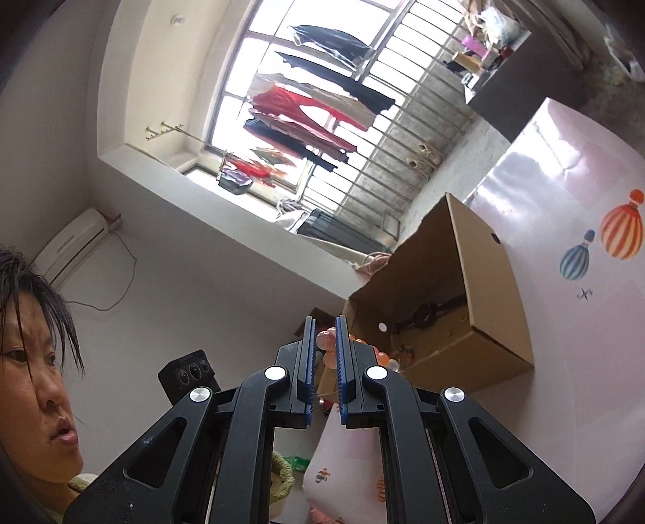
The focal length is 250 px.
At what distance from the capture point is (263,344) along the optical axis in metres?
1.41

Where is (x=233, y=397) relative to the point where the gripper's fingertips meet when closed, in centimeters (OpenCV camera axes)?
(-3.2, 0.6, -6.3)

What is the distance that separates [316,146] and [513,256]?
4.915 feet

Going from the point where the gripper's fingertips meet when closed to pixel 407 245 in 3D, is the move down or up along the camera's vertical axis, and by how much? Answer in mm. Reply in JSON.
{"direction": "up", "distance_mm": 61}

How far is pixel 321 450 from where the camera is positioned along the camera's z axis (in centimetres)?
35.7

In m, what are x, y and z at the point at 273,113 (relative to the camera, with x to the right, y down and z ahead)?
(-0.394, -1.031, 1.423)

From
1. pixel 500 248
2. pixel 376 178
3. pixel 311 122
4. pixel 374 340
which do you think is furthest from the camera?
pixel 376 178

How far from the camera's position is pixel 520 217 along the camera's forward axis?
0.733 ft

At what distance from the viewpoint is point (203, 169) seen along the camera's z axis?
2237 mm

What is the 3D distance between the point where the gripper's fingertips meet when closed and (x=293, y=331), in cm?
142.6

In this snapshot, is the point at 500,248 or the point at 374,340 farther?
the point at 374,340

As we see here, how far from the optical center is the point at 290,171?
6.236 feet

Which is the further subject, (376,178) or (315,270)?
(376,178)

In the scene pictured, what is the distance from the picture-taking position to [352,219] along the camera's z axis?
242.2cm

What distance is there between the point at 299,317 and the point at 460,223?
1262 mm

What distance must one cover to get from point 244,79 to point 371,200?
5.440 feet

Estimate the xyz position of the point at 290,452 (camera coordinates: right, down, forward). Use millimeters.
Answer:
(-233, 1077, 1102)

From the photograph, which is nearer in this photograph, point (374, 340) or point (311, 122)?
point (374, 340)

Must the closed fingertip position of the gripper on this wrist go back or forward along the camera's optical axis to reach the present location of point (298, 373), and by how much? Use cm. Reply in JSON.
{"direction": "back", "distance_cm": 5.2}

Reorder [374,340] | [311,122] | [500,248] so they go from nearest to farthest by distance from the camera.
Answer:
[500,248] < [374,340] < [311,122]

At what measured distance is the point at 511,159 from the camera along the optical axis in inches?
10.96

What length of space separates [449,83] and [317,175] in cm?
144.5

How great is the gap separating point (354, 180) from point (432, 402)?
2.23 meters

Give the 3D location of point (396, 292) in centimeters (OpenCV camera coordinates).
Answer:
(10.5, 4.5, 38.1)

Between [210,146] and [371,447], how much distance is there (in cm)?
267.0

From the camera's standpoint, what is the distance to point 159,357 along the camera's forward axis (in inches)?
39.51

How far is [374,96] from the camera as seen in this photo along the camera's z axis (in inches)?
47.95
